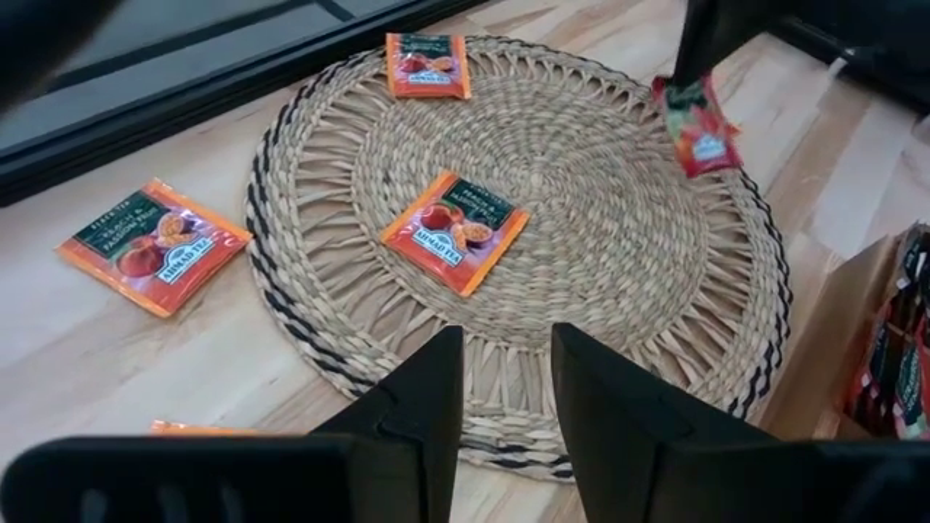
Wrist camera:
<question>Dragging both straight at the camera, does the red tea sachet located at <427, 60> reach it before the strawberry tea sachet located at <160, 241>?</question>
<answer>No.</answer>
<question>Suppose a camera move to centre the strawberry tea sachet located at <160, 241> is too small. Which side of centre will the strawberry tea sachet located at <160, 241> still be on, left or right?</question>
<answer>Left.</answer>
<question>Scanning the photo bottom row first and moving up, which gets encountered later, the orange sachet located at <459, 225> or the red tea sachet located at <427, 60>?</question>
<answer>The red tea sachet.</answer>
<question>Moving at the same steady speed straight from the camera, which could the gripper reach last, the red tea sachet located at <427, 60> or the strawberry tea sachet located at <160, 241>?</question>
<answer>The red tea sachet.</answer>
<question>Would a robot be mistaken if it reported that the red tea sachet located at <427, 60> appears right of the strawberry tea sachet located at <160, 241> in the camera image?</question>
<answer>No.</answer>
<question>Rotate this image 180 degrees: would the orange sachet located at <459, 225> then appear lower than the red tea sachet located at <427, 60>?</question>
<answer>No.</answer>
